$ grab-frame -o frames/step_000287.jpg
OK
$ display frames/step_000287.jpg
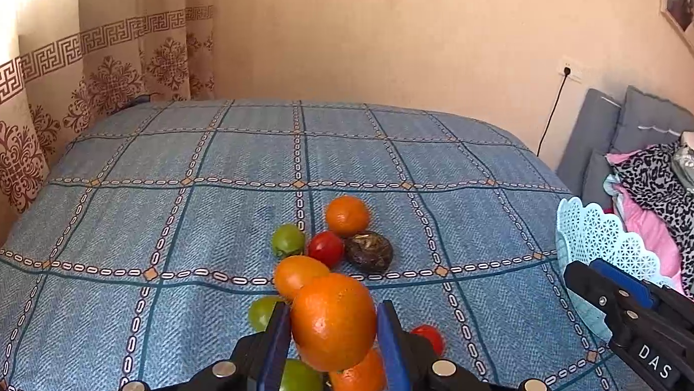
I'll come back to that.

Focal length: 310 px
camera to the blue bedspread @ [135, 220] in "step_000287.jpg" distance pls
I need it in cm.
26.6
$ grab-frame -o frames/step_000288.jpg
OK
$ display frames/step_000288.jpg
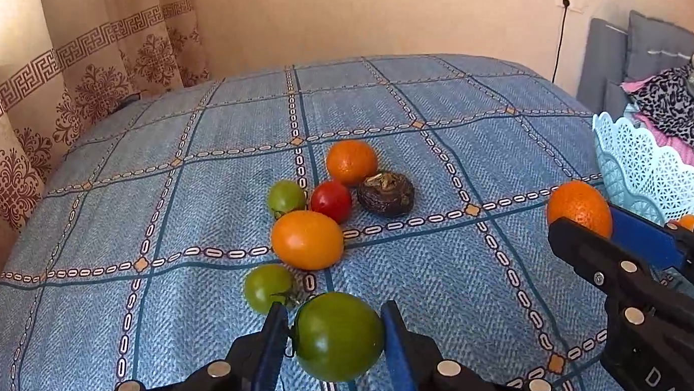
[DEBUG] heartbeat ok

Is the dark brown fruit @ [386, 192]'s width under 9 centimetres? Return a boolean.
True
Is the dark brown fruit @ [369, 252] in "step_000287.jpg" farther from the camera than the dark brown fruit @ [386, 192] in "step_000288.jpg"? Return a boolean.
True
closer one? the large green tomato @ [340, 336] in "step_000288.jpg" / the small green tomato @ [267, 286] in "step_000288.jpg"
large green tomato
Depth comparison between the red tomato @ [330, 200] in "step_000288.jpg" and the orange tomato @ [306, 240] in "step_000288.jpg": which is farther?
red tomato
